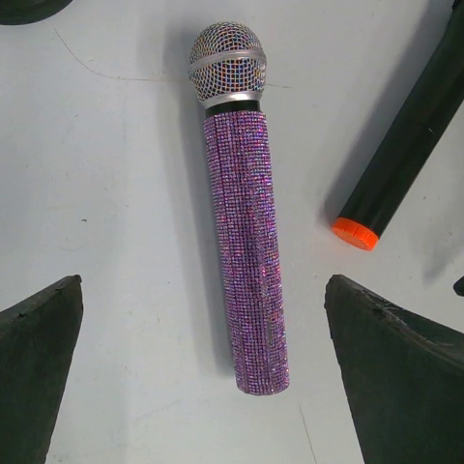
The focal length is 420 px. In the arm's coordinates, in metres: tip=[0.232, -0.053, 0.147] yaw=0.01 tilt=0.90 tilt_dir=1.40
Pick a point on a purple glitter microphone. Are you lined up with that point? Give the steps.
Purple glitter microphone: pixel (229, 62)
Going straight down, the gripper lands at: (162, 262)
Gap right in the image ≈ 0.036 m
Gap up in the image ≈ 0.122 m
Image right, in the arm's axes = (cos(yaw), sin(yaw)) = (cos(0.01), sin(0.01)) = (1.000, 0.010)
Image up, in the arm's axes = (-sin(yaw), cos(yaw)) = (-0.010, 1.000)
Move = gap right · image right + gap up · image up = 0.036 · (1.000, 0.010) + 0.122 · (-0.010, 1.000) = (0.035, 0.122) m
Goal = tip + move = (0.232, -0.053) + (0.035, 0.122) = (0.267, 0.069) m
Length of the move = √(0.035² + 0.122²) = 0.127 m
Lined up (within 0.02 m)? 0.127 ≥ 0.02, so no
